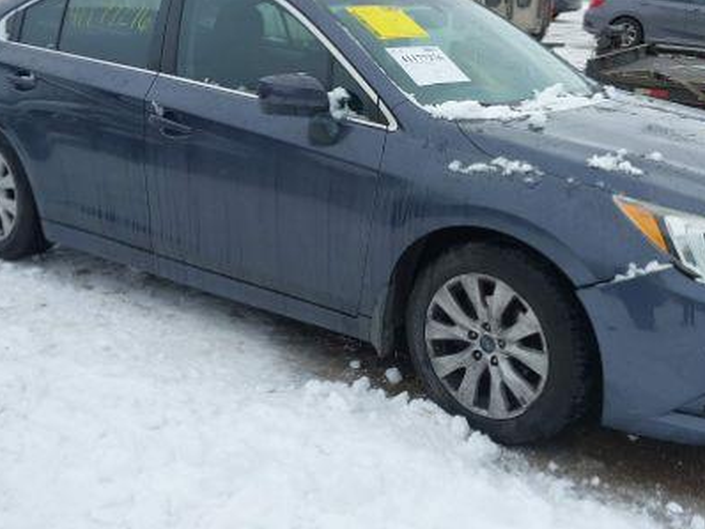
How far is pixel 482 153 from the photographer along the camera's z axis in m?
3.21

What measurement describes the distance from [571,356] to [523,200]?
550 millimetres

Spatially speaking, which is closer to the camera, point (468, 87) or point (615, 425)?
point (615, 425)

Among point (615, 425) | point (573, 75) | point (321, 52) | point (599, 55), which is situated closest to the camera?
point (615, 425)

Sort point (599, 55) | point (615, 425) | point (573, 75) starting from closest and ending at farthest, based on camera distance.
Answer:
point (615, 425), point (573, 75), point (599, 55)

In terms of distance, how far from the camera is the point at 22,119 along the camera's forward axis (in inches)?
180

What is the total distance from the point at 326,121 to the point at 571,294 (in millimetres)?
1152

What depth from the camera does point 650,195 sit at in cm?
292

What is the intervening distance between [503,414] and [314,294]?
0.92 metres

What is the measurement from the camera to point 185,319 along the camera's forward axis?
14.3 feet

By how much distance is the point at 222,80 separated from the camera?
3880mm

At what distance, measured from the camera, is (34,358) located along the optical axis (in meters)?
3.88

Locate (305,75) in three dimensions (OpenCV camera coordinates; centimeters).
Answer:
(-18, -74, 355)

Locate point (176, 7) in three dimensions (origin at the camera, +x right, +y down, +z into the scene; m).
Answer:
(-0.78, -1.15, 4.07)

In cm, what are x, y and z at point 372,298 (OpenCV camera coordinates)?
(8, 13, 353)

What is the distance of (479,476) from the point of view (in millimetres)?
3099

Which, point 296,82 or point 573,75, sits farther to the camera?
point 573,75

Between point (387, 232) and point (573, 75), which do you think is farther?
point (573, 75)

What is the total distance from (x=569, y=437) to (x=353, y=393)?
85 centimetres

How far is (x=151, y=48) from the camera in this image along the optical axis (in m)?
4.13

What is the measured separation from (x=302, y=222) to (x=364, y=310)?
0.43m

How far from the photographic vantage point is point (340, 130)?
3.49m

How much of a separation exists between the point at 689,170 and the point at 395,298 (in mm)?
1187
